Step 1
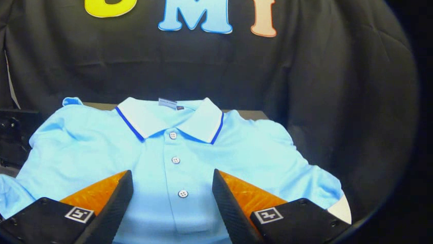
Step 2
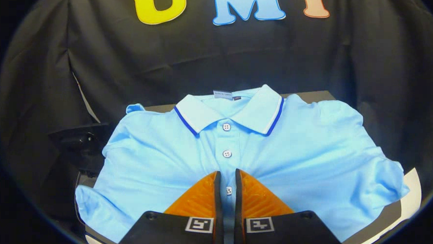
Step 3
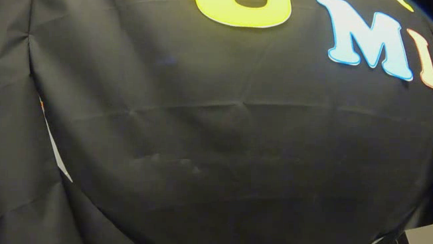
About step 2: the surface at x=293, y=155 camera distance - 16 centimetres
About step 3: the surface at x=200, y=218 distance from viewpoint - 65 centimetres
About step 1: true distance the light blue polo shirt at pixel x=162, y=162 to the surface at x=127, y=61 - 80 centimetres
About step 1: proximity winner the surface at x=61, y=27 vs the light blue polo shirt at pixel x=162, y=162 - the light blue polo shirt at pixel x=162, y=162
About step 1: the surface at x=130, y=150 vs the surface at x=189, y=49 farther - the surface at x=189, y=49
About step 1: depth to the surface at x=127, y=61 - 74 centimetres
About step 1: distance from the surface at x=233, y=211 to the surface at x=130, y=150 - 14 centimetres
